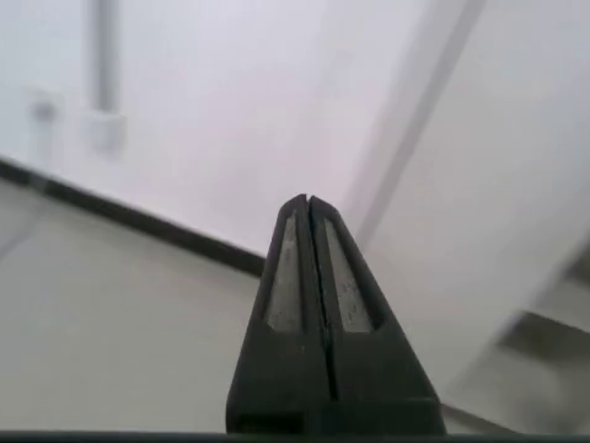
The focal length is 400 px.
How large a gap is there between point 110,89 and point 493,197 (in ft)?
2.795

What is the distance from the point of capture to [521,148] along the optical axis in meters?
0.502

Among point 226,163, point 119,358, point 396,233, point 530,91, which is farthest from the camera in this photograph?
point 226,163

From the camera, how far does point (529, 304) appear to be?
63.9 centimetres

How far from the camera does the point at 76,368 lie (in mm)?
746

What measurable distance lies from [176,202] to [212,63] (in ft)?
1.303

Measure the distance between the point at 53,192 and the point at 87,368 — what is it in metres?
0.543

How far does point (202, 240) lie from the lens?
1028mm

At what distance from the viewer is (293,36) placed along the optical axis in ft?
2.538

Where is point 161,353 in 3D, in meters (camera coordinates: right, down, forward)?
(-0.281, 0.276, 0.803)

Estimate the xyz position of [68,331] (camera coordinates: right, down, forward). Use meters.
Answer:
(-0.479, 0.232, 0.796)

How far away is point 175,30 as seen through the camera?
81.4cm

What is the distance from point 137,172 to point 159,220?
14.3 centimetres

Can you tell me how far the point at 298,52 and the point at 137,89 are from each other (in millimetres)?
395

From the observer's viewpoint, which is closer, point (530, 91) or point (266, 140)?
point (530, 91)

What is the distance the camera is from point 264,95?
848mm

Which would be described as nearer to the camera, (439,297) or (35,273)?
(439,297)

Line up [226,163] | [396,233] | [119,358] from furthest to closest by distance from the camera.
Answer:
[226,163], [119,358], [396,233]

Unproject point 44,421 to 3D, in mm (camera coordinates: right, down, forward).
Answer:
(-444, 354, 661)

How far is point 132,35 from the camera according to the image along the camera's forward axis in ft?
2.746

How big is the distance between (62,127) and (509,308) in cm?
110.8

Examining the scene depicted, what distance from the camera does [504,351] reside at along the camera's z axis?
0.803 meters

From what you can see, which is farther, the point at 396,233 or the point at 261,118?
the point at 261,118
